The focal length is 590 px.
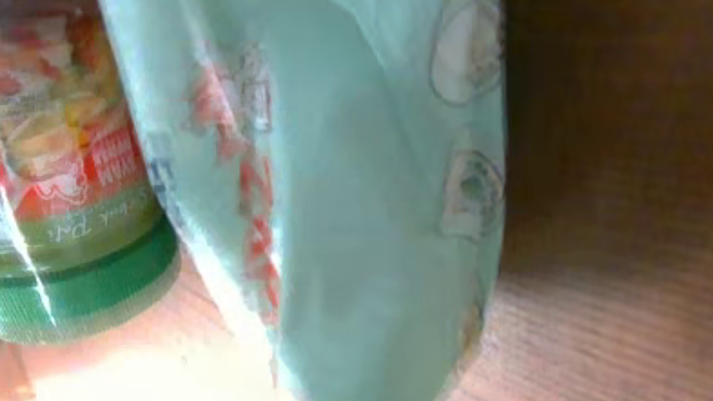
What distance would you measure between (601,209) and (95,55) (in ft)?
0.408

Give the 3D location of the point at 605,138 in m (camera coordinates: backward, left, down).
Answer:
(-0.082, -0.035, -0.009)

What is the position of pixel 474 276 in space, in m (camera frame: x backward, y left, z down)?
(-0.081, -0.017, 0.011)

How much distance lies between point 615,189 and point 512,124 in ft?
0.062

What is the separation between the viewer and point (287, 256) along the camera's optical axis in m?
0.080

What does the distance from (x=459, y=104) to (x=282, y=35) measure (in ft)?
0.079

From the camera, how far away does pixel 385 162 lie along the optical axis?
76 millimetres

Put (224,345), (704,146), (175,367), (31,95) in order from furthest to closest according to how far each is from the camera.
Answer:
(175,367), (224,345), (31,95), (704,146)

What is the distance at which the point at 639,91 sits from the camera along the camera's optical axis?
77mm

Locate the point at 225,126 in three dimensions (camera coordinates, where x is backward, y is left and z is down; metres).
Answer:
(-0.083, 0.018, -0.010)

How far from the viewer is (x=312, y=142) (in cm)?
7.6

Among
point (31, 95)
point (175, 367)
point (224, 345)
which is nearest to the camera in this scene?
point (31, 95)

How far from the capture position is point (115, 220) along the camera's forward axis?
0.164 metres

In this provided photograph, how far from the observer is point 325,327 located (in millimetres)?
79

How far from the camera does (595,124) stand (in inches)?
3.25

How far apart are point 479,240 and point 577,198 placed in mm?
19

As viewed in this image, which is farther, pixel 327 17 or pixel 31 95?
pixel 31 95

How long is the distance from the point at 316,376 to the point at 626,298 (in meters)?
0.049

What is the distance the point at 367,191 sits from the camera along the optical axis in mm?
77

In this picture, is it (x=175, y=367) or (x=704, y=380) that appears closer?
(x=704, y=380)

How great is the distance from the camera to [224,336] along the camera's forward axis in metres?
0.220

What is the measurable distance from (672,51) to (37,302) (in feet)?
0.544

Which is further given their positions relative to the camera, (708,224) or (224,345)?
(224,345)
